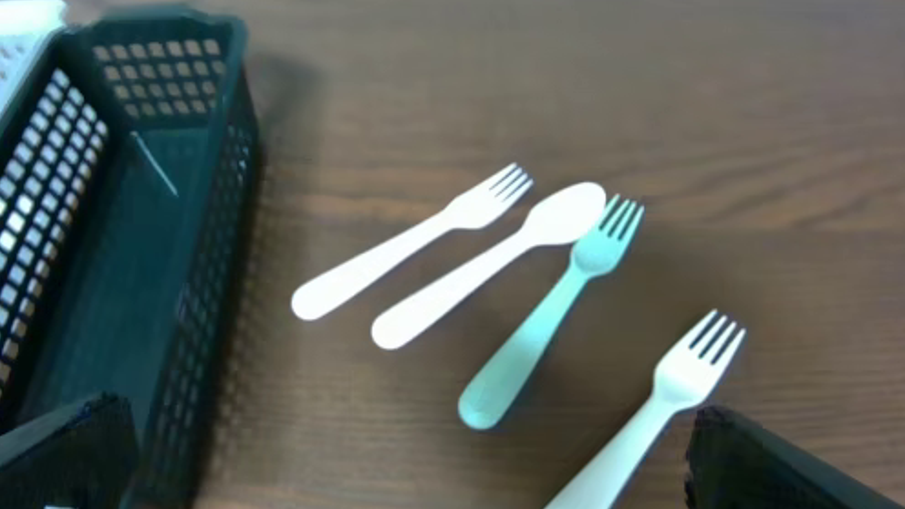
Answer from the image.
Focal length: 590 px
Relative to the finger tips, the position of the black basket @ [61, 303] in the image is higher.
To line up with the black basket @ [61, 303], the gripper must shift left.
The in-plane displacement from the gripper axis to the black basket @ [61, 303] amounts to 20.5 cm left and 11.2 cm down.
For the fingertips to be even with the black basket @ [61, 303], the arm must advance 22.3 cm.
